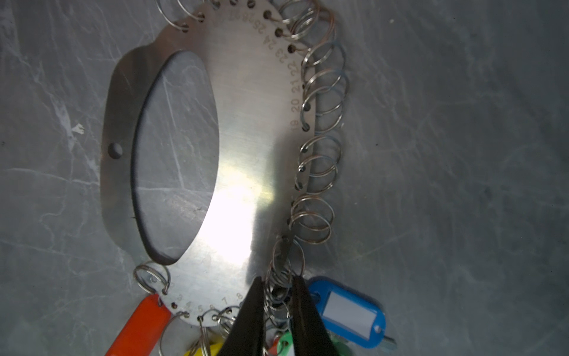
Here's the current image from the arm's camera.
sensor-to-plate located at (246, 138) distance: 11.1 centimetres.
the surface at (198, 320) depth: 12.5 centimetres.
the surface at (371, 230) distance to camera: 11.2 centimetres.
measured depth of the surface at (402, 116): 10.4 centimetres.
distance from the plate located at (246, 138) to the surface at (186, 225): 6.1 centimetres.
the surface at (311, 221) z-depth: 11.4 centimetres.
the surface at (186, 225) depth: 12.0 centimetres.
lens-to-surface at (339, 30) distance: 10.2 centimetres.
